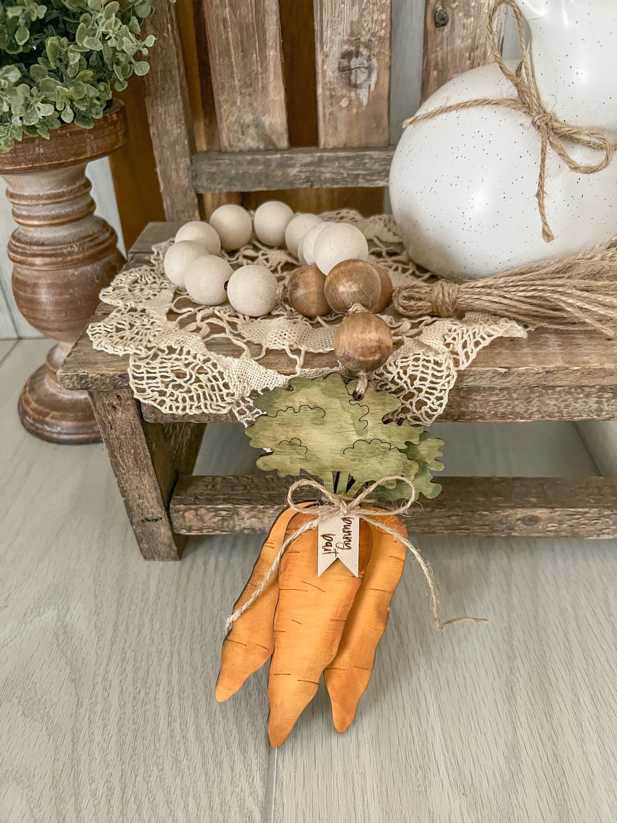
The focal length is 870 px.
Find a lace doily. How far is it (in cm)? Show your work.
Pixel: (236, 344)
Opposite edges: (91, 338), (522, 334)
Size in the image = sqrt((522 - 91)**2 + (338 - 334)**2) = 431 px
Real size ~ 22.1 cm
Depth = focal length * real size / size in the image = 870 * 22.1 / 431 = 44.6 cm
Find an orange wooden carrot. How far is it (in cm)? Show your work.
Pixel: (308, 625)
Opposite edges: (275, 746), (360, 521)
Size in the image = sqrt((360 - 275)**2 + (746 - 521)**2) = 241 px
Real size ~ 11.6 cm
Depth = focal length * real size / size in the image = 870 * 11.6 / 241 = 41.9 cm
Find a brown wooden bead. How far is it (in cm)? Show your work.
Pixel: (363, 342)
Opposite edges: (353, 371), (372, 314)
Size in the image = sqrt((372 - 353)**2 + (371 - 314)**2) = 60 px
Real size ~ 2.8 cm
Depth = focal length * real size / size in the image = 870 * 2.8 / 60 = 40.6 cm
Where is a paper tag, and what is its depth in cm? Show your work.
Pixel: (338, 542)
Opposite edges: (319, 576), (346, 514)
Size in the image = sqrt((346 - 319)**2 + (576 - 514)**2) = 68 px
Real size ~ 3.2 cm
Depth = focal length * real size / size in the image = 870 * 3.2 / 68 = 40.9 cm
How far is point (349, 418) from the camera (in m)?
0.406
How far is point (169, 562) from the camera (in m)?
0.526
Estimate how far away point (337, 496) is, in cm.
41.4
